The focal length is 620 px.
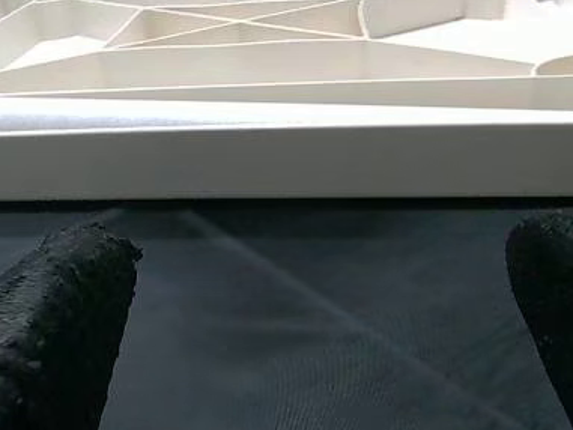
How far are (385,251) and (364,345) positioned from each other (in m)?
0.042

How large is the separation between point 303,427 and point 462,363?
0.044 meters

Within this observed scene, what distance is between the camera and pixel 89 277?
7.9cm

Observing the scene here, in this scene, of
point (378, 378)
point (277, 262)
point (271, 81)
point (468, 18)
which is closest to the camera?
point (378, 378)

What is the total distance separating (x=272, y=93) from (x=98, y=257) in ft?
0.584

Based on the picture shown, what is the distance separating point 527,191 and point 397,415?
0.109m

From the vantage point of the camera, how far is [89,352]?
0.077 metres

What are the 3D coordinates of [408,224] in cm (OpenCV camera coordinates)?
(4.2, 0.3, 21.0)

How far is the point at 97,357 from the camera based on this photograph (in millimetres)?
79

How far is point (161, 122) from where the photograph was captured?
22.8 centimetres

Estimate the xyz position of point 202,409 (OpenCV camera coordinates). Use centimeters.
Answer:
(-2.1, 4.8, 15.1)

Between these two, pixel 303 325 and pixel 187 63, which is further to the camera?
pixel 187 63

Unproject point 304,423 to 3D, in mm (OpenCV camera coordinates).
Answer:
(4, 49, 145)

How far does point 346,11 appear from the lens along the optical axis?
383mm

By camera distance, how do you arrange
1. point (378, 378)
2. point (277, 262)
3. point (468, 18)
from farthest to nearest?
point (468, 18), point (277, 262), point (378, 378)

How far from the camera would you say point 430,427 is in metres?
0.141

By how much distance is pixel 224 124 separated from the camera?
0.222 metres

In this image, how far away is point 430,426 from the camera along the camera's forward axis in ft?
0.464

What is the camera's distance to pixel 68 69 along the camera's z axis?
1.035ft

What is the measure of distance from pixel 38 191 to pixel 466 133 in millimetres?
167

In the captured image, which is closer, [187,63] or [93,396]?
[93,396]

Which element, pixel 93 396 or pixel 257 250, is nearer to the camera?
pixel 93 396

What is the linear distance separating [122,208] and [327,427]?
0.424 feet
